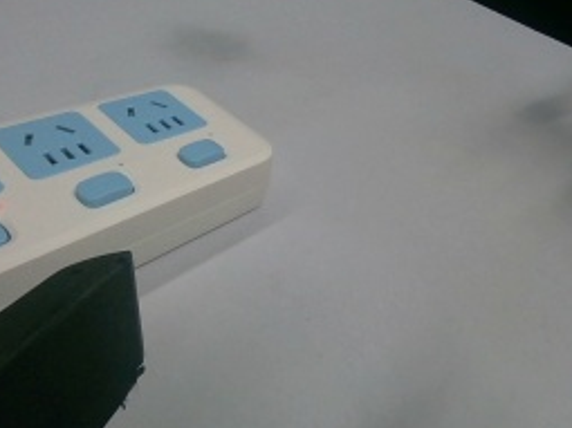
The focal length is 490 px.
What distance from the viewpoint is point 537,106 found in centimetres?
37.7

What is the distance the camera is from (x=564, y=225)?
263 millimetres

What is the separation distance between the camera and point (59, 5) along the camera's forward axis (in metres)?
0.345

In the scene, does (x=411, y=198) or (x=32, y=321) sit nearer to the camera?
(x=32, y=321)

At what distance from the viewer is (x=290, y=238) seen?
0.714 ft

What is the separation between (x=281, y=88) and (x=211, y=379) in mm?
208

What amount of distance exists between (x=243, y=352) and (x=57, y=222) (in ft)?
0.244

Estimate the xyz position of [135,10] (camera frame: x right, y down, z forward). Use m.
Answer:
(-0.105, -0.144, 0.362)

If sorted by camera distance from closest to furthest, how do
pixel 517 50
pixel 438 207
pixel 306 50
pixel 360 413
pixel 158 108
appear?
pixel 360 413
pixel 158 108
pixel 438 207
pixel 306 50
pixel 517 50

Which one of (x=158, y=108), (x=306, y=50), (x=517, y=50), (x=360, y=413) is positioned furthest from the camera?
(x=517, y=50)

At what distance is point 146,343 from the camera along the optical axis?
0.168 m

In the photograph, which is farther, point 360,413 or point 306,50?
point 306,50

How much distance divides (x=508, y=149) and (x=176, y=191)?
0.233 m

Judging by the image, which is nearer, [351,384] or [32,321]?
[32,321]

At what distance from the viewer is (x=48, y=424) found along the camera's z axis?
0.214 feet

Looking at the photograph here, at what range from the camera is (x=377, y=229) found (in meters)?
0.232

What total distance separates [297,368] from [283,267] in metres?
0.047

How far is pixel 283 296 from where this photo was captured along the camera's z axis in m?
0.192

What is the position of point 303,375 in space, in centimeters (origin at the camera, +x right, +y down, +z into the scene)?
(0.7, 5.6, 16.8)

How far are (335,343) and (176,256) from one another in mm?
72

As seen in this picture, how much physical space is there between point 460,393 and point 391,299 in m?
0.046

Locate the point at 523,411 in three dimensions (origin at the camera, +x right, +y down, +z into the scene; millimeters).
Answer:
(88, 73, 170)

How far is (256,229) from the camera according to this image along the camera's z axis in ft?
0.715
